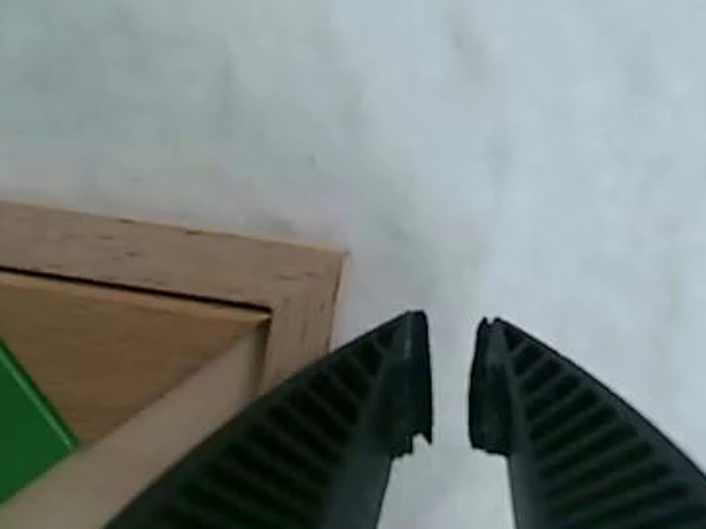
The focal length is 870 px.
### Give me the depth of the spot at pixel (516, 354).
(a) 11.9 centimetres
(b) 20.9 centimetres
(a) 11.9 centimetres

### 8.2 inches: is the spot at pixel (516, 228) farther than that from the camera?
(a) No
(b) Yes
(a) No

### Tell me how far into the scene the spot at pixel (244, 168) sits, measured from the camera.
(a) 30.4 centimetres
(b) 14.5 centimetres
(b) 14.5 centimetres

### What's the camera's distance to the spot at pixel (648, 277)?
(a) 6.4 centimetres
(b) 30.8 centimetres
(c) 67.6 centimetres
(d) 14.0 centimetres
(d) 14.0 centimetres

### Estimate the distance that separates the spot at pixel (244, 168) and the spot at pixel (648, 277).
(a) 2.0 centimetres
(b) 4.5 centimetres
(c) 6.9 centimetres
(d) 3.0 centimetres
(c) 6.9 centimetres

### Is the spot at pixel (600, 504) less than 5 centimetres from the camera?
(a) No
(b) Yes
(a) No

